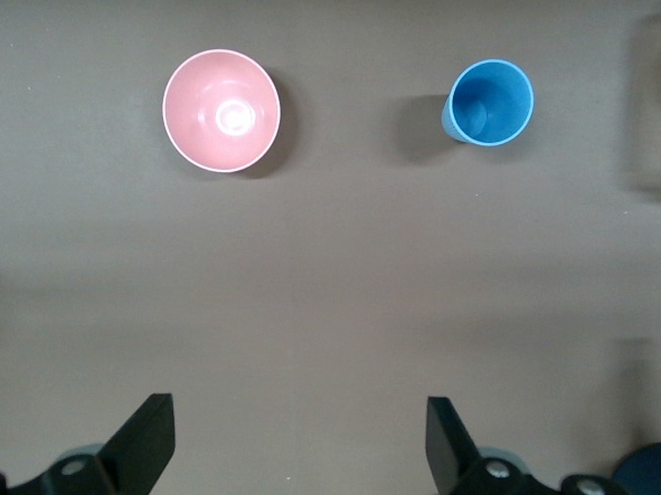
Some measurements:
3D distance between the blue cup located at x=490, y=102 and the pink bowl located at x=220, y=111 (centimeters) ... 32.3
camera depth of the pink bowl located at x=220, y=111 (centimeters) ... 53.2
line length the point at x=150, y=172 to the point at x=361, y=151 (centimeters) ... 27.4
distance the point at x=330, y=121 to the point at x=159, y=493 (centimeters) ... 58.7
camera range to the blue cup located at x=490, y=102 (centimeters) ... 50.3
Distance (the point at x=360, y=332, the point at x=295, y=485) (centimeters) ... 25.1
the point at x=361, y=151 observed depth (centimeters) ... 54.2
